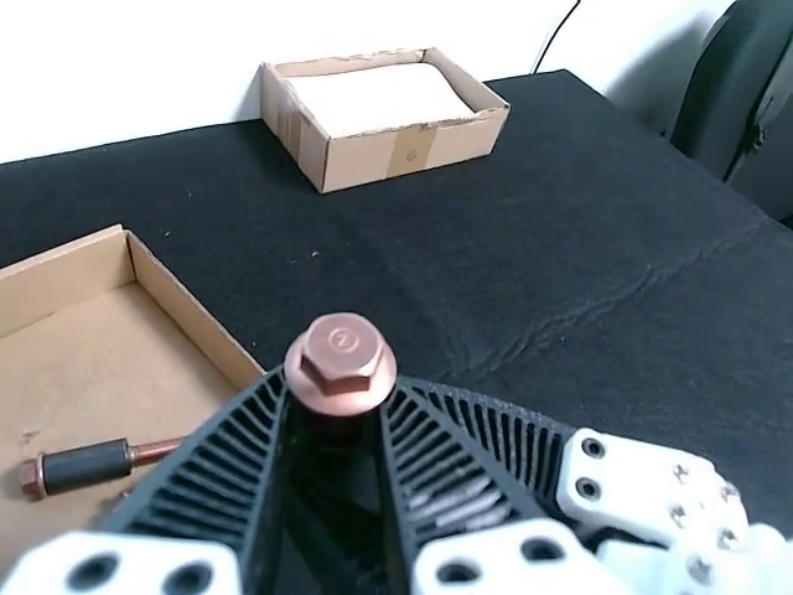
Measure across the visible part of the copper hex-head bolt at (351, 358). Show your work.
Real size ≈ 2.0 cm
Edges: (305, 405), (378, 331)
Size in pixels = √((378 - 305)² + (405 - 331)²) = 104 px
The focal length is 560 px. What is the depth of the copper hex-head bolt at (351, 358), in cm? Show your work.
Depth = focal length · real size / size in pixels = 560 · 2.0 / 104 = 10.8 cm
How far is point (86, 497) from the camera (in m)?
0.251
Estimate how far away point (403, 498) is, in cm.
8.6
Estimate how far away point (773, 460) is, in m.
0.329
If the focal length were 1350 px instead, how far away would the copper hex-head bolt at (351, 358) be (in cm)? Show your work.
Depth = focal length · real size / size in pixels = 1350 · 2.0 / 104 = 26.0 cm
